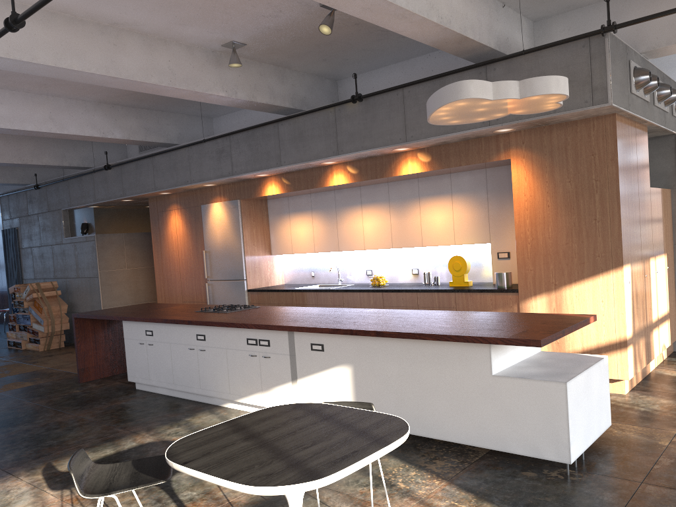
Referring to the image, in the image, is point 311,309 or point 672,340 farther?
point 672,340

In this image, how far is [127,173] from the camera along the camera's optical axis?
1007cm

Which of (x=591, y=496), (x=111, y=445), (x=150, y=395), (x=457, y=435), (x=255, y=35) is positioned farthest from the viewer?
(x=150, y=395)

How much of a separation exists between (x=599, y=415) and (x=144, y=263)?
31.7 ft

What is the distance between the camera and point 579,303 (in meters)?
5.87

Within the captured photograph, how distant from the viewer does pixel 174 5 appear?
17.7ft

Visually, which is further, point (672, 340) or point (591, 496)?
point (672, 340)

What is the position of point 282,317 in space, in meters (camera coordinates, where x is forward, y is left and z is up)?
(5.93, 0.81, -0.52)

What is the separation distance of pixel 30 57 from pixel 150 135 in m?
4.09

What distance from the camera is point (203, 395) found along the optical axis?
21.5ft

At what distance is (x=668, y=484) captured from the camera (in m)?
3.73

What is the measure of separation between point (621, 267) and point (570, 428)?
89.5 inches

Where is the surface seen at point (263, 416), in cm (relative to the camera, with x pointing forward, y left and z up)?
(262, 44, -67)

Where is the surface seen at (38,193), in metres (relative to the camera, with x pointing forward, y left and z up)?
(12.35, 6.85, 1.55)

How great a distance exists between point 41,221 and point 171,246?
4062 mm

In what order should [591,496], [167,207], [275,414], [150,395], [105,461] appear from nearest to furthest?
[275,414], [591,496], [105,461], [150,395], [167,207]

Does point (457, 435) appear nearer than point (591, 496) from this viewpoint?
No

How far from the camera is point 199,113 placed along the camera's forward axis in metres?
9.73

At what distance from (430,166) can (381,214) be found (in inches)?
54.3

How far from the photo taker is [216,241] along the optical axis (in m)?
9.36

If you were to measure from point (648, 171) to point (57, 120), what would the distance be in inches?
301

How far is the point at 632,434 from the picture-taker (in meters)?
4.64

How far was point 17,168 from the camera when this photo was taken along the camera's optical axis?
13.0 meters
